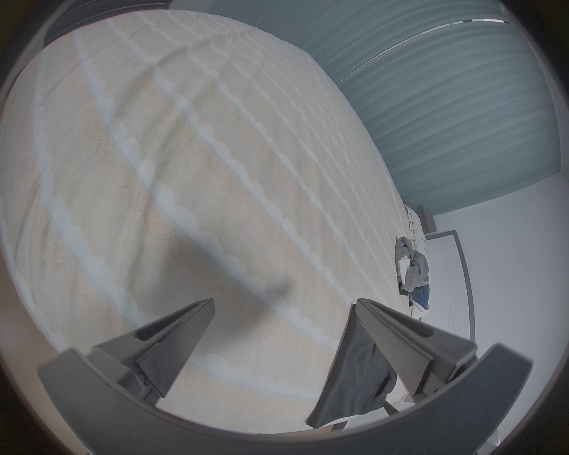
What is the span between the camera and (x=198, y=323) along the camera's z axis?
0.070m

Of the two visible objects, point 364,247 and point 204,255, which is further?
point 364,247

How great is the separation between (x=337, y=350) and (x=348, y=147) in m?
0.512

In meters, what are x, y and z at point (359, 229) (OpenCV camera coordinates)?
(0.169, 0.005, 0.319)

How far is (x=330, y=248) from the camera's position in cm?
22.8

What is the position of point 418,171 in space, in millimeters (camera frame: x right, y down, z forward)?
(1309, -544, 1138)

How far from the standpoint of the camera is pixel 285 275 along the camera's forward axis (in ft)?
0.535

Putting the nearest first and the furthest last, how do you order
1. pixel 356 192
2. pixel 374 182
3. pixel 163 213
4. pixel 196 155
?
pixel 163 213
pixel 196 155
pixel 356 192
pixel 374 182

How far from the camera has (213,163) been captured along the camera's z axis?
13.7 centimetres

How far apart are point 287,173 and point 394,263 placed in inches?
21.05

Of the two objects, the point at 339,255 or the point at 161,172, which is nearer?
the point at 161,172

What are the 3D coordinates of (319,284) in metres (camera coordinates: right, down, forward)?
(0.047, 0.076, 0.194)

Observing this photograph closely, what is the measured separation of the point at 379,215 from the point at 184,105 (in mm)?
562

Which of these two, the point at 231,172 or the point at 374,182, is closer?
the point at 231,172

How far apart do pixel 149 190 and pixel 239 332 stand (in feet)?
0.455

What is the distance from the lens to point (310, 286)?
184mm

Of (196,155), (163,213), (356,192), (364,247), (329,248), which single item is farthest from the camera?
(356,192)

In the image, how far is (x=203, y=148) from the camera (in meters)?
0.132

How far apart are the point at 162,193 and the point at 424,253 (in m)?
1.326

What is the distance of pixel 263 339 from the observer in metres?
0.127

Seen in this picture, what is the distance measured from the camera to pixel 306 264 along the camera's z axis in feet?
0.617

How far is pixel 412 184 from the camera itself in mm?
1258

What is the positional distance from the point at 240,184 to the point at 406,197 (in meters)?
1.903
